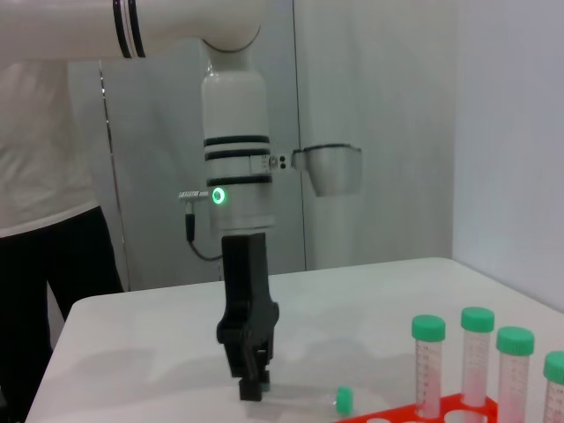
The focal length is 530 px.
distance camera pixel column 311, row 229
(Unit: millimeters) 2040mm.
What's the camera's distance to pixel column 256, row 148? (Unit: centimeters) 43.1cm.
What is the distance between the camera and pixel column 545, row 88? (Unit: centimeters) 69.6cm.
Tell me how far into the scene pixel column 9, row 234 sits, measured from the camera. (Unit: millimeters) 1117mm.
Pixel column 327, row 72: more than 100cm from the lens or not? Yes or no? Yes.
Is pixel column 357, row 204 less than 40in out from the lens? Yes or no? No.
